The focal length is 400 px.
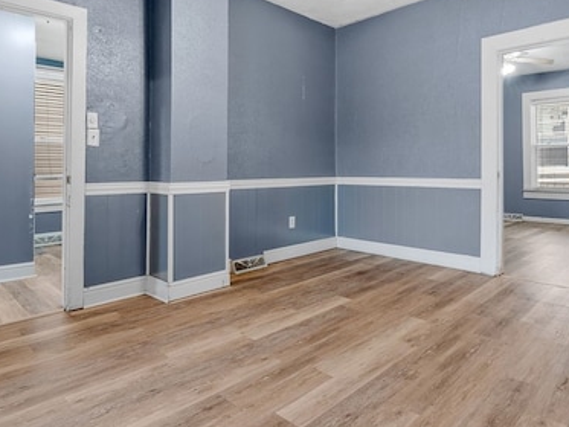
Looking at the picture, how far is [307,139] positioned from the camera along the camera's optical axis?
463 centimetres

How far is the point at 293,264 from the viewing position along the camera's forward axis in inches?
166

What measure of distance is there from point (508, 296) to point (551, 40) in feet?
6.95

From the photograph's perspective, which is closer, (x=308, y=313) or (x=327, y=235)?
(x=308, y=313)

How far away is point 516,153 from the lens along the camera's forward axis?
23.1ft

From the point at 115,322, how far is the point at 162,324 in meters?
0.32

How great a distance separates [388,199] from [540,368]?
2.63m

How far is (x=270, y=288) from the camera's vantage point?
3.43 metres

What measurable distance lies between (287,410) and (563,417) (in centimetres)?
111

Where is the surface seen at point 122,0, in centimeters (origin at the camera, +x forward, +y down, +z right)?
(311, -164, -122)

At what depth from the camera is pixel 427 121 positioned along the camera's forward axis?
3.99 meters

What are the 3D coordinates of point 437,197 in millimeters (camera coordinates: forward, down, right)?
(3981, -171, 1561)

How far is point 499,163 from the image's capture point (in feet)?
11.5

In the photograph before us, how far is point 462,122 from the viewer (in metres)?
3.70

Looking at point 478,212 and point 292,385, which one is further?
point 478,212

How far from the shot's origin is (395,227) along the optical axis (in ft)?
14.3

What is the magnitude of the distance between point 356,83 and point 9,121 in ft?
11.5

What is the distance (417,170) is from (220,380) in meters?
2.99

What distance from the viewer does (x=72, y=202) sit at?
3.02m

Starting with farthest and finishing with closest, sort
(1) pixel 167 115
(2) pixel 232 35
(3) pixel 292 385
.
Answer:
(2) pixel 232 35 > (1) pixel 167 115 > (3) pixel 292 385

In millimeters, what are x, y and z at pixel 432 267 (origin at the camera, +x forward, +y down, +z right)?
(3942, 525, 1478)

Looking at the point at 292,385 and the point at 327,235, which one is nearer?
the point at 292,385

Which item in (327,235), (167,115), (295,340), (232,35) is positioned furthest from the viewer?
(327,235)
